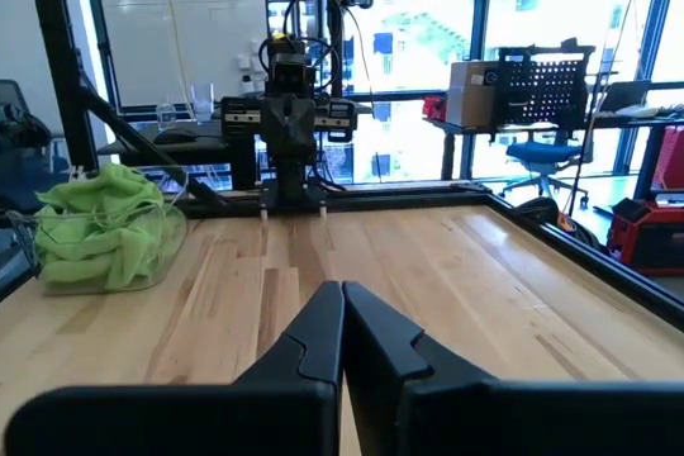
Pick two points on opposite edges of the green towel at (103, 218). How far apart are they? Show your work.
Real size: about 14.3 cm
Endpoints: (103, 169), (103, 279)
Apparent size = 279 - 169 = 110 px
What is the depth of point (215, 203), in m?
0.76
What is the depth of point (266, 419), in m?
0.04
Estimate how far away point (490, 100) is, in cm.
230.4
